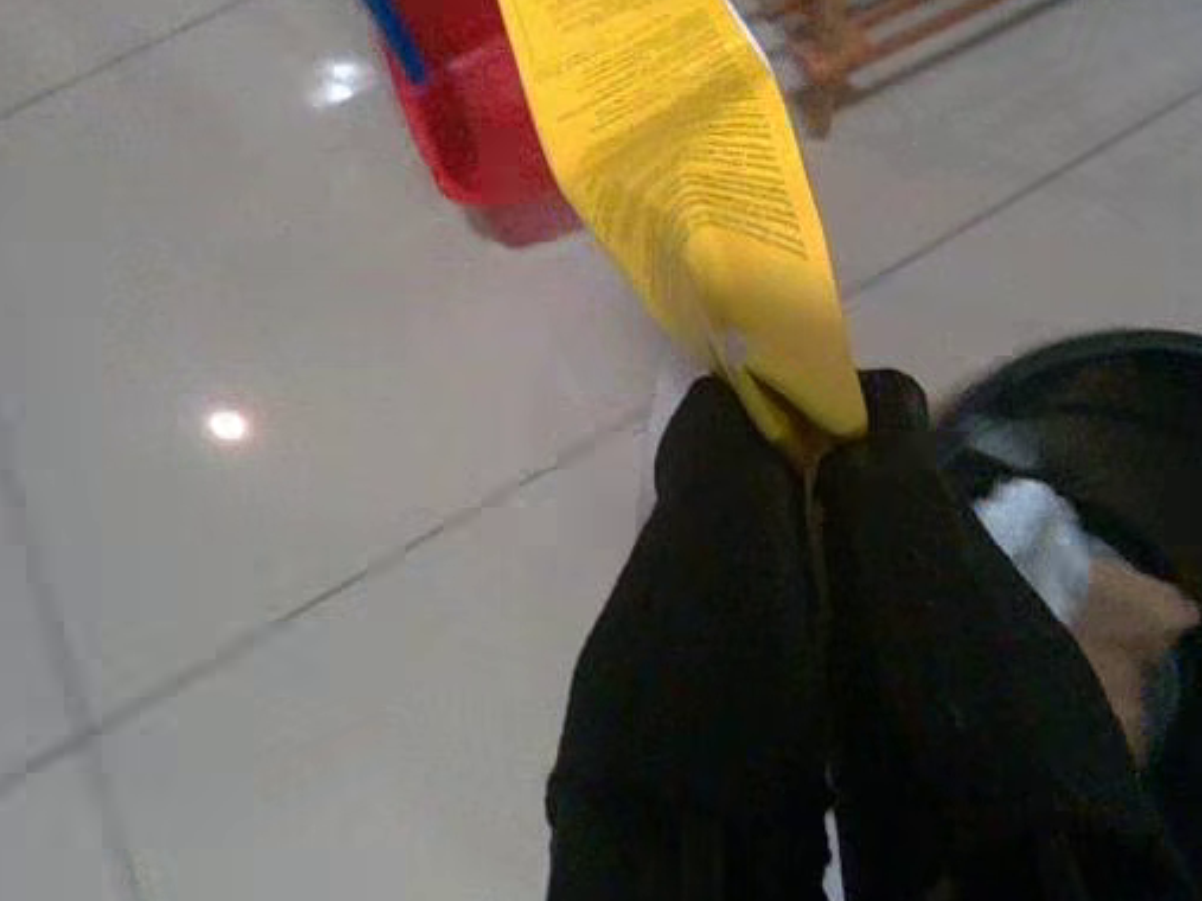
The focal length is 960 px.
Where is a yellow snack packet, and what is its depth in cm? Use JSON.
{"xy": [657, 112], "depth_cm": 12.7}
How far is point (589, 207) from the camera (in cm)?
12.6
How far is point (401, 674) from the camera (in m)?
0.656
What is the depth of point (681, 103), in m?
0.127
